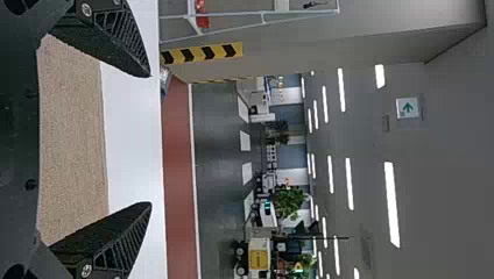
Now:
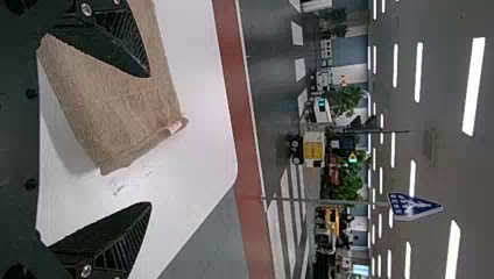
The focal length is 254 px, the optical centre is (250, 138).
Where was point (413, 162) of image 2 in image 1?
[355, 270]
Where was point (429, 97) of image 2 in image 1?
[360, 206]
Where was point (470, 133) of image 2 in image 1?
[397, 244]
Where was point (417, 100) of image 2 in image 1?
[351, 208]
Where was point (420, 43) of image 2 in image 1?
[347, 158]
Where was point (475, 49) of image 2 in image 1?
[387, 171]
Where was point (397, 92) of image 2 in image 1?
[334, 199]
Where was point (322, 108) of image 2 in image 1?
[267, 212]
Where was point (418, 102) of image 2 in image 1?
[352, 210]
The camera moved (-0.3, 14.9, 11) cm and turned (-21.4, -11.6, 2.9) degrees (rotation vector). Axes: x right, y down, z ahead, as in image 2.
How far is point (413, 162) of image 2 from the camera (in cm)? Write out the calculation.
In image 1: (355, 270)
Lens distortion: small
Corrected for the turn = (355, 270) rotated by (21.4, 11.6, -2.9) degrees = (410, 166)
Shift in y = 166 - 162 = 4 px, too small to triangulate
Estimated depth ≈ 601.4 cm
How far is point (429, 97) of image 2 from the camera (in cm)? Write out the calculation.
In image 1: (360, 206)
Lens distortion: small
Corrected for the turn = (360, 206) rotated by (21.4, 11.6, -2.9) degrees = (425, 104)
Shift in y = 104 - 97 = 7 px, too small to triangulate
Estimated depth ≈ 485.1 cm
